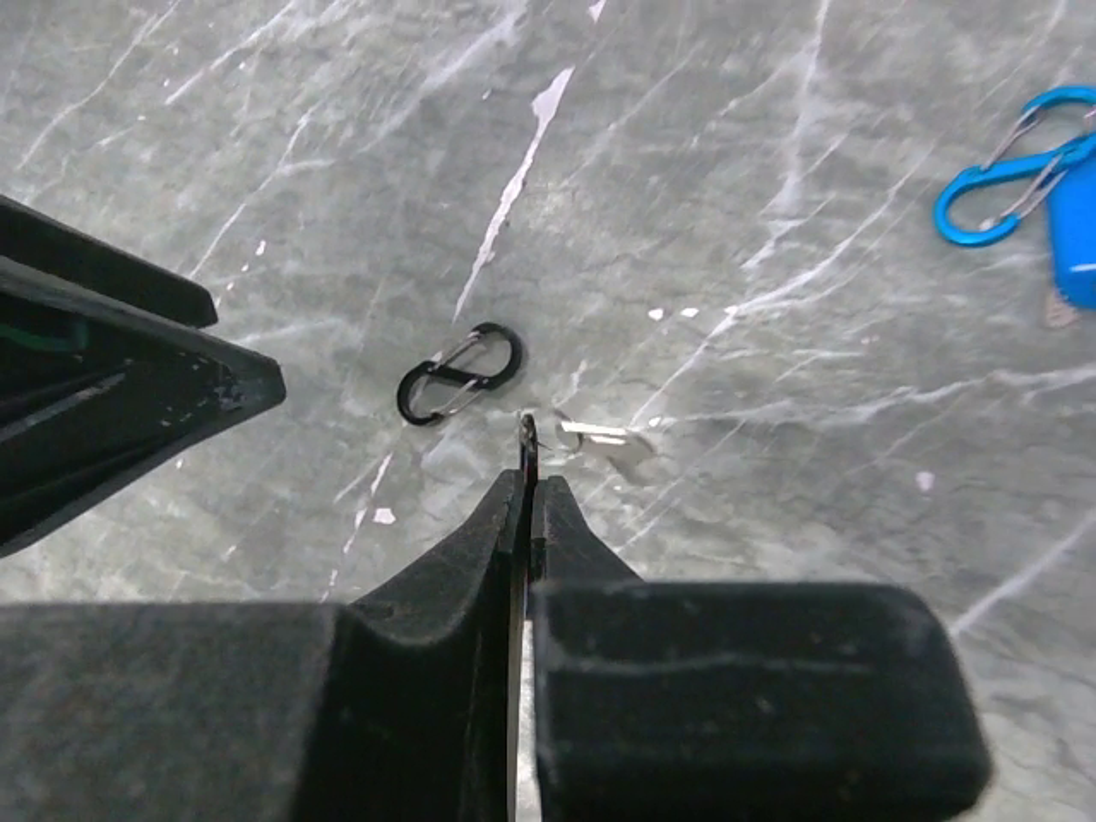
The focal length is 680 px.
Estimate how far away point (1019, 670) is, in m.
0.17
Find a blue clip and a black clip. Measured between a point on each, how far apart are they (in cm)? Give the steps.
Blue clip: at (1048, 166), depth ≈ 17.8 cm
Black clip: at (435, 369), depth ≈ 24.5 cm
Gap in the image plane ≈ 18.3 cm
Depth gap = 24.5 - 17.8 = 6.7 cm
Total distance = sqrt(gap in the image plane^2 + depth gap^2) = sqrt(18.3^2 + 6.7^2) = 19.5 cm
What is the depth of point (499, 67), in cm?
25.4
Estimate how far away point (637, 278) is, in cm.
22.5
